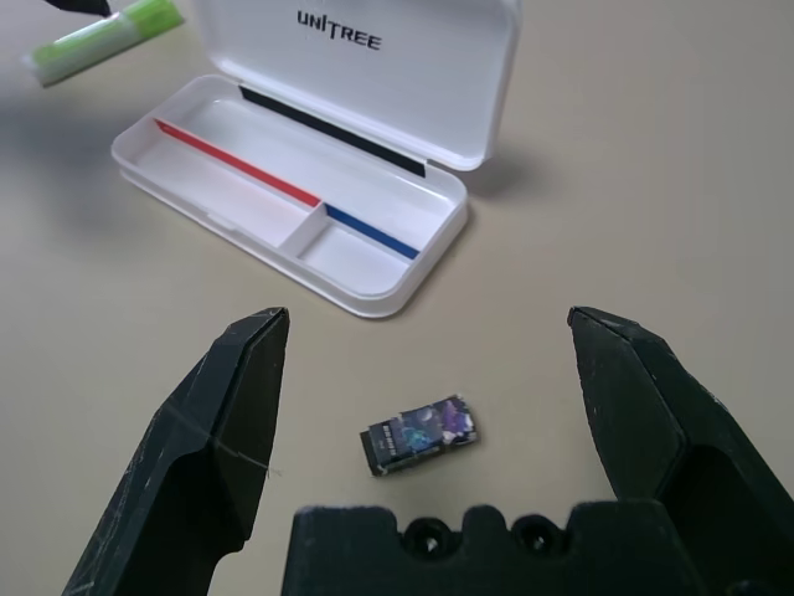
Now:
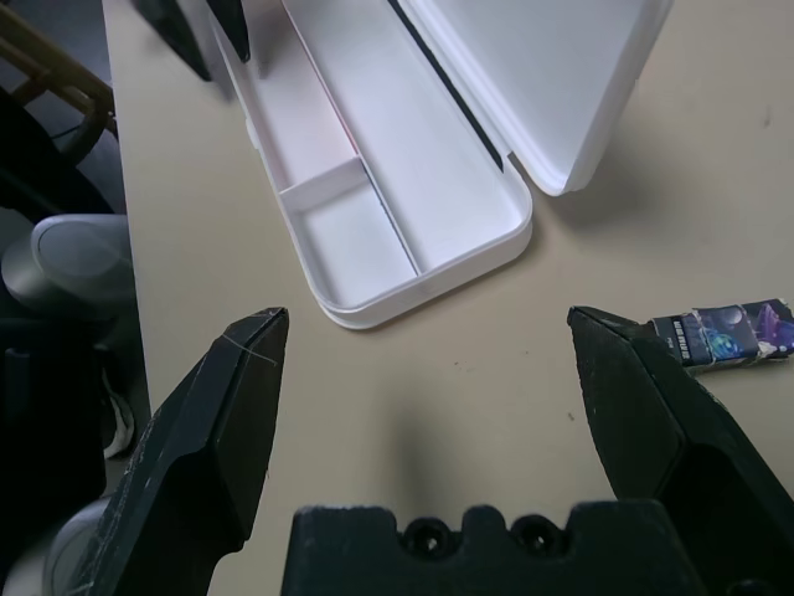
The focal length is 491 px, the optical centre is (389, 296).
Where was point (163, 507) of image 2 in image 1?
on the gripper
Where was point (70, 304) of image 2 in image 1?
out of view
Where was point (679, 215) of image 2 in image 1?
[391, 335]
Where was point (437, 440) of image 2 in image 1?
hidden
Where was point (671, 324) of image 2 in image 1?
[381, 428]
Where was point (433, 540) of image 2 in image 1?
on the gripper
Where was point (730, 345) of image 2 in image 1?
[424, 438]
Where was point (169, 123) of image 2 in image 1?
out of view
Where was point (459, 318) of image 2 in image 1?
hidden
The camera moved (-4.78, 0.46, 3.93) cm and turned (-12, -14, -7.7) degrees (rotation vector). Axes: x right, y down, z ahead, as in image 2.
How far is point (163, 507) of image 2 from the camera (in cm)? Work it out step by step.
Same point in image 1: it moves with the camera, so can't triangulate
Depth by eye ≈ 7.0 cm
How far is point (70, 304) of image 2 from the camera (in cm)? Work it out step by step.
Same point in image 1: out of view, so can't triangulate
Depth by eye ≈ 37.3 cm
